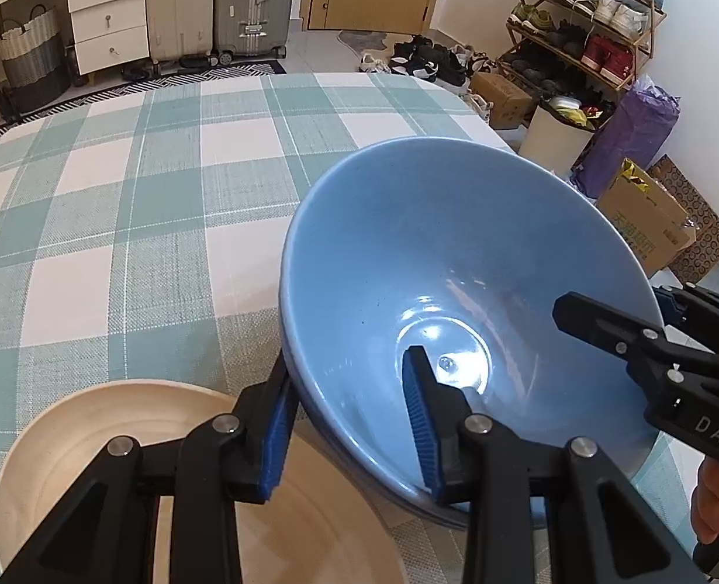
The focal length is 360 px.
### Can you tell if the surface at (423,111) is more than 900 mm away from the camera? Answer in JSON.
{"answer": false}

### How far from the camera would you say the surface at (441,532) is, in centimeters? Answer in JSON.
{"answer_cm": 16.6}

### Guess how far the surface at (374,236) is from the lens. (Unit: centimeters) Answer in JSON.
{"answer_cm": 14.4}

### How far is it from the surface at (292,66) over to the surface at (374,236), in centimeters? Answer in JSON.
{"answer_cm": 184.4}

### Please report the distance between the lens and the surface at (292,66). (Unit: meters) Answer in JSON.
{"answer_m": 1.558}

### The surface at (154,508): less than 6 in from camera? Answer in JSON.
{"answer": true}

